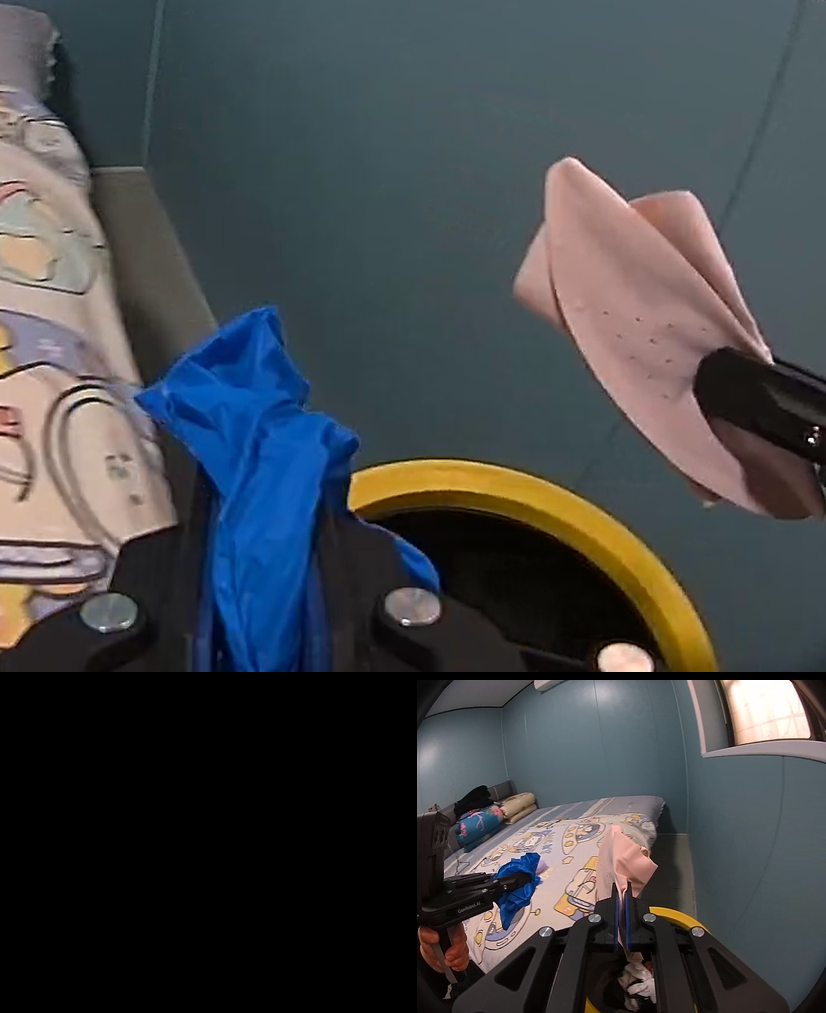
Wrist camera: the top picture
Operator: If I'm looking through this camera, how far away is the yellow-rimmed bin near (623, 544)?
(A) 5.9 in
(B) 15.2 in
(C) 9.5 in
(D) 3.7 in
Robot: (B)
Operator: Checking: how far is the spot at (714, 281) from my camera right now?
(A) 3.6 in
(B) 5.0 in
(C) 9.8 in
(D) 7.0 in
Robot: (D)
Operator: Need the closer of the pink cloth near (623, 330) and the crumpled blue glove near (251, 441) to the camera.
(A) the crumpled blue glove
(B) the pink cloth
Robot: (A)
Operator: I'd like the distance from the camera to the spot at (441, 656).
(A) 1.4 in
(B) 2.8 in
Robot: (B)
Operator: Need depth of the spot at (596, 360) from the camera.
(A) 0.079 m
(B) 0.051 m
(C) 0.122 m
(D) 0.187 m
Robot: (D)
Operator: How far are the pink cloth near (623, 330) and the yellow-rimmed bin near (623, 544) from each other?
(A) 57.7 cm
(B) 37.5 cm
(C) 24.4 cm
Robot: (C)
